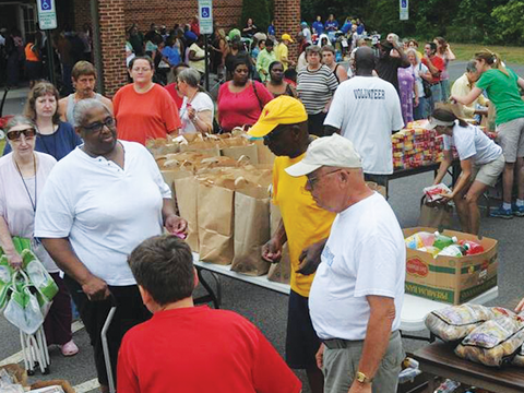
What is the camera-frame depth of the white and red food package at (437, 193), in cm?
834.4
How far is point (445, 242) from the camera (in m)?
5.535
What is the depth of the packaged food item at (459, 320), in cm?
409.0
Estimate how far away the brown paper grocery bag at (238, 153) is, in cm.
802.3
